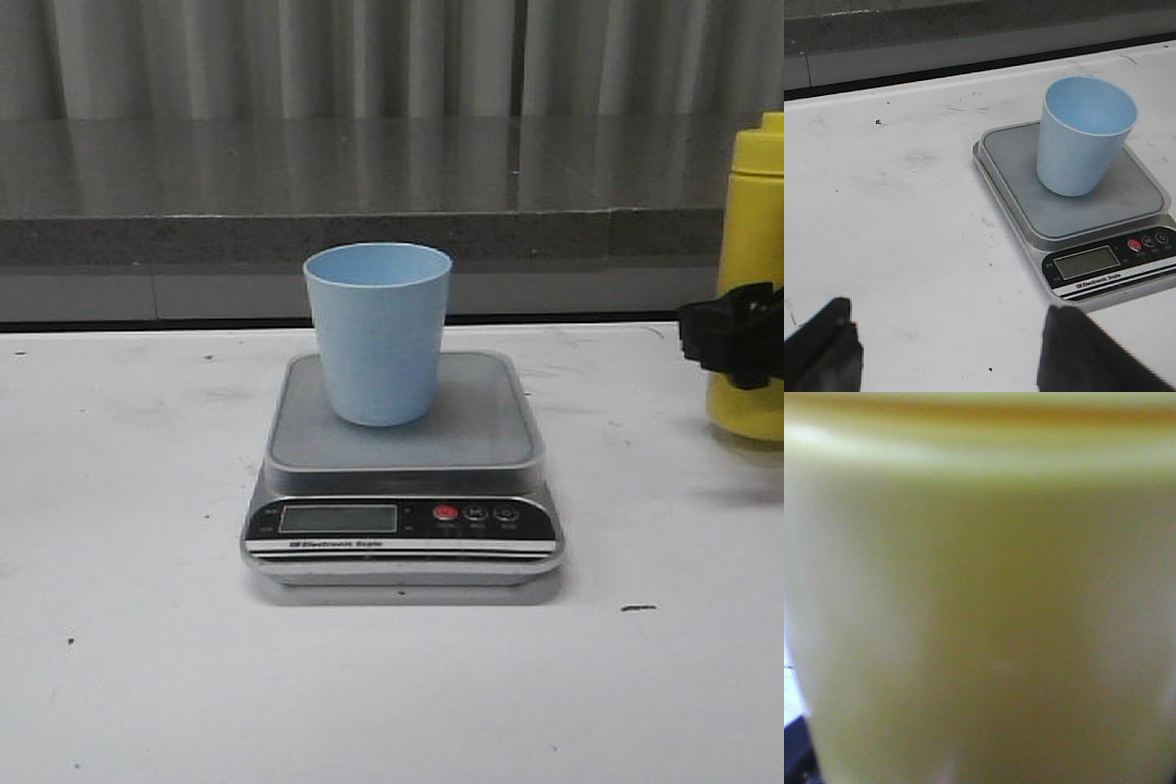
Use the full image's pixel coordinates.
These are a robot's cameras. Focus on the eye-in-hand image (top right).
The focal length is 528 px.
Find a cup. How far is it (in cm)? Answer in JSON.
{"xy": [1082, 136], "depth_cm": 40.3}
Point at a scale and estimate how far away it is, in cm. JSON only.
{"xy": [1091, 213], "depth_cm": 46.2}
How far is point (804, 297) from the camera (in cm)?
42.4
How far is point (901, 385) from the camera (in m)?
0.384
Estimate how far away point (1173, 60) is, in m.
0.712
